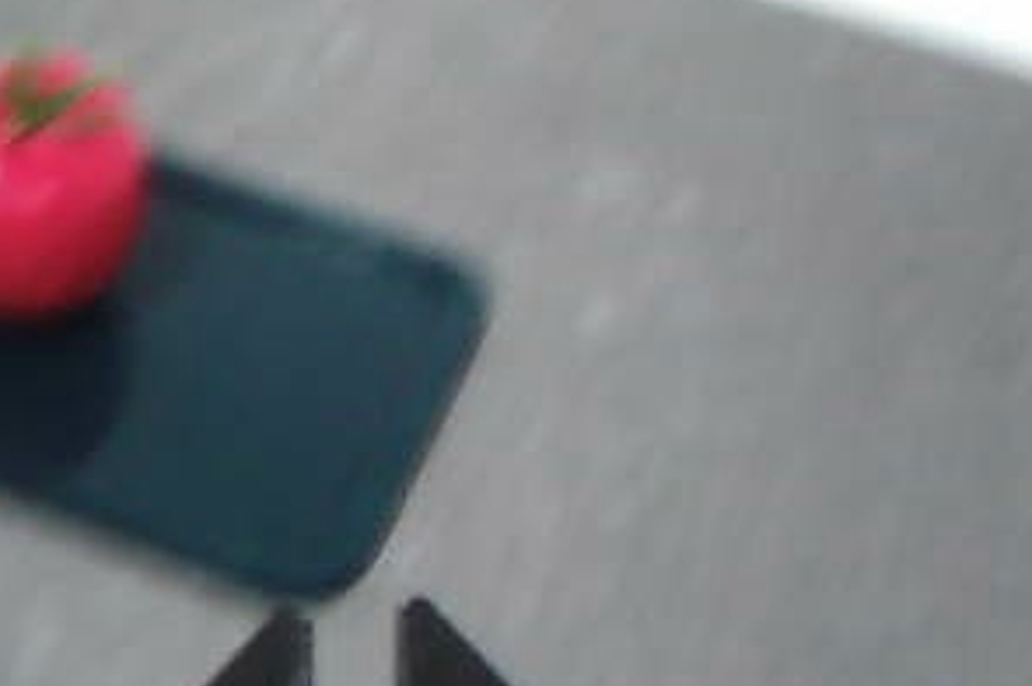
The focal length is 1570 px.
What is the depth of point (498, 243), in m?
0.57
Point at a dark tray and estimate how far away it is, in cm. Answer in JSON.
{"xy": [236, 414], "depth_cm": 47.5}
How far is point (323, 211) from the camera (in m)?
0.56
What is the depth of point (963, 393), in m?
0.55
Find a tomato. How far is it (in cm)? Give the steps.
Position in the image: (19, 159)
Edges: (15, 61), (15, 320)
Size in pixels = 320 - 61 = 259 px
Real size ≈ 7.8 cm
Distance = focal length * real size / size in pixels = 1570 * 7.8 / 259 = 47.3 cm
